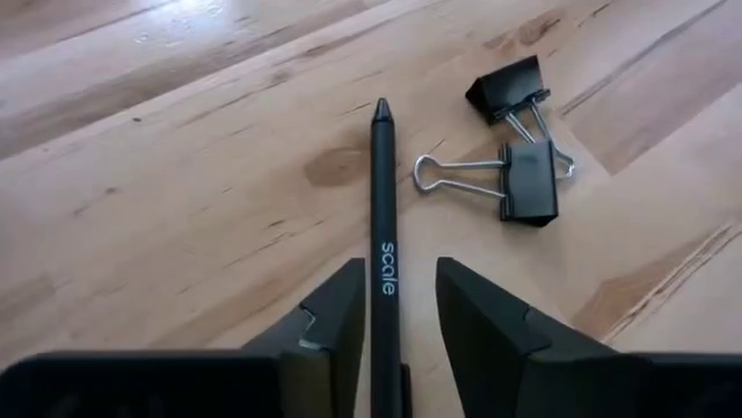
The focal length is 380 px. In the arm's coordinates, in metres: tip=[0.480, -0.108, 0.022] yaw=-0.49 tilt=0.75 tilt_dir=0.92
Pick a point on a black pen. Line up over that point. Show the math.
Black pen: pixel (384, 226)
Where the gripper would land: (392, 293)
Gap right in the picture ≈ -0.002 m
Gap up in the picture ≈ 0.024 m
Picture right, in the arm's axes = (cos(yaw), sin(yaw)) = (cos(-0.49), sin(-0.49)) = (0.882, -0.471)
Picture up, in the arm's axes = (-sin(yaw), cos(yaw)) = (0.471, 0.882)
Move = gap right · picture right + gap up · picture up = -0.002 · (0.882, -0.471) + 0.024 · (0.471, 0.882) = (0.010, 0.022) m
New position = tip + move = (0.480, -0.108) + (0.010, 0.022) = (0.490, -0.086) m
Distance to move = √(0.010² + 0.022²) = 0.024 m
Lined up before the move (within 0.02 m)? 0.024 ≥ 0.02, so no
